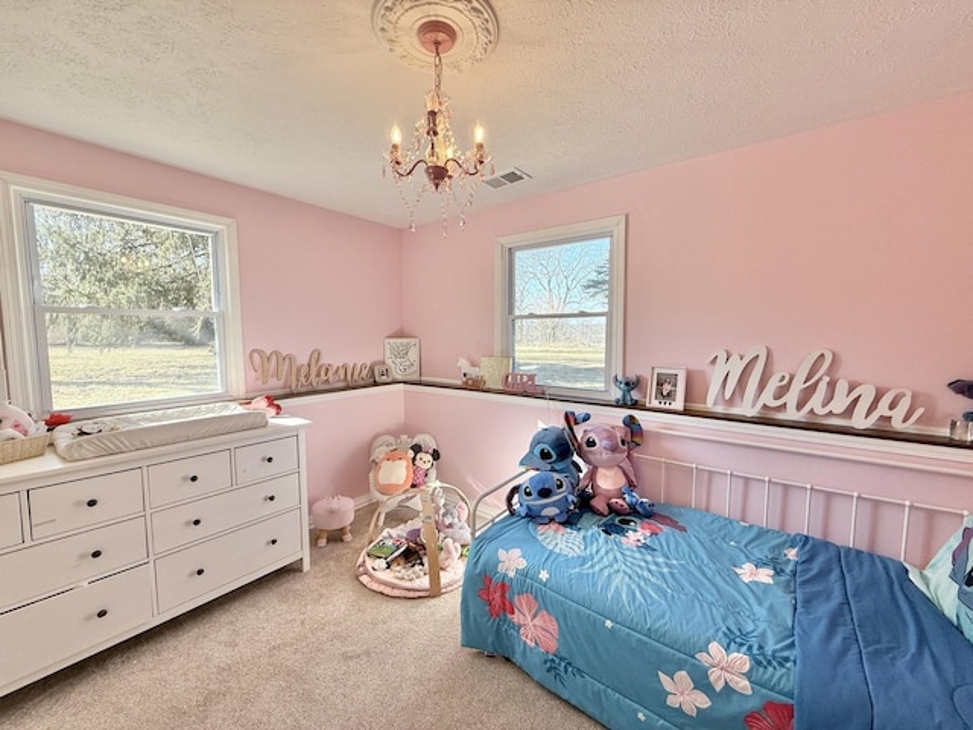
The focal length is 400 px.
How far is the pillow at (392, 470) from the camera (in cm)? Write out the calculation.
Opposite edges: (392, 449), (392, 497)
Actual size ≈ 33.9 cm
Size in the image = 497 − 449 = 48 px
Depth = focal length × actual size / size in the image = 400 × 33.9 / 48 = 282.5 cm
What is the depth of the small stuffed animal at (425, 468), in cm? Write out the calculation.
Opposite edges: (419, 443), (419, 487)
Actual size ≈ 33.3 cm
Size in the image = 487 − 443 = 44 px
Depth = focal length × actual size / size in the image = 400 × 33.3 / 44 = 302.7 cm
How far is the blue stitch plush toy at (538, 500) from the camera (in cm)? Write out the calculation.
Opposite edges: (506, 497), (577, 497)
Actual size ≈ 36.1 cm
Size in the image = 577 − 506 = 71 px
Depth = focal length × actual size / size in the image = 400 × 36.1 / 71 = 203.4 cm
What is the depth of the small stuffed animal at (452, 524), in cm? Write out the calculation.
Opposite edges: (461, 501), (461, 545)
Actual size ≈ 28.3 cm
Size in the image = 545 − 501 = 44 px
Depth = focal length × actual size / size in the image = 400 × 28.3 / 44 = 257.3 cm
